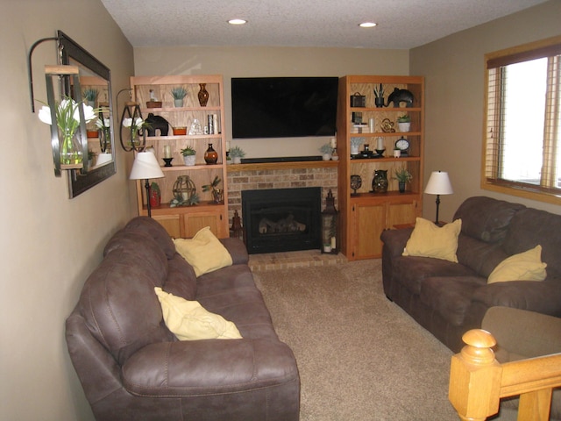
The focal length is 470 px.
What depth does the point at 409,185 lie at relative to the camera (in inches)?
245

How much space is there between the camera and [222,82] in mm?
5199

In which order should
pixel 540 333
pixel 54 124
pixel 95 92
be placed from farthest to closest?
1. pixel 95 92
2. pixel 540 333
3. pixel 54 124

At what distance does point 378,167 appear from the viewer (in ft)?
20.5

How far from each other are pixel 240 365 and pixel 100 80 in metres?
2.25

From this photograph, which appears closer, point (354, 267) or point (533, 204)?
point (533, 204)

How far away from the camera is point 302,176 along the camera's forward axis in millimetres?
6000

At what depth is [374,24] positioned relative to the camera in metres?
4.53

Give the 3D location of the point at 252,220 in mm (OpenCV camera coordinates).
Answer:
(-355, 130, 5980)

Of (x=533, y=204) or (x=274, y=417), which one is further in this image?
(x=533, y=204)

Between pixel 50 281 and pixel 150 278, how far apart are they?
635mm

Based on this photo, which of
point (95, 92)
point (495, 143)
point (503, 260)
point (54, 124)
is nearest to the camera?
point (54, 124)

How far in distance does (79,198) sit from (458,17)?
368 cm

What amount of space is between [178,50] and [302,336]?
3.65 meters

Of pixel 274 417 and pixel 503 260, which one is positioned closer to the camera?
pixel 274 417

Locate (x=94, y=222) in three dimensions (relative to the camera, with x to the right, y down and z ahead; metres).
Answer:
(-1.17, 0.07, 2.92)

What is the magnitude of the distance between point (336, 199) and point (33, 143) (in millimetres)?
4659

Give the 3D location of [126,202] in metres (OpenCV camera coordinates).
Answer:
(-1.45, -0.08, 4.38)

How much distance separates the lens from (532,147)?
13.5 ft

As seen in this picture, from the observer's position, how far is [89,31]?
121 inches

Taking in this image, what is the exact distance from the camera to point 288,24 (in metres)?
4.44

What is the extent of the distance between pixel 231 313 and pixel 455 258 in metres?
2.18

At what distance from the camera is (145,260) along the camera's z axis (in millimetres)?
2750
